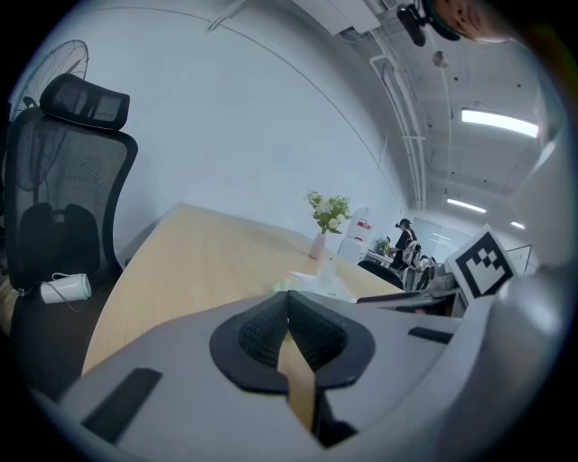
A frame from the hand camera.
> Tell me the distance from the viewpoint to the spot at (222, 255). Give it in cm. Format: JSON
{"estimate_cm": 33.8}
> Compared with the spot at (400, 182), is the spot at (347, 247) farther from the camera? Format: JSON
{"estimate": false}
> checking depth order, the spot at (368, 228) or the spot at (287, 180) nearer the camera? Format: JSON
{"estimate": "spot at (287, 180)"}
> What's the depth to the spot at (297, 130) (cm)? Format: JSON
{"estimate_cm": 97.3}
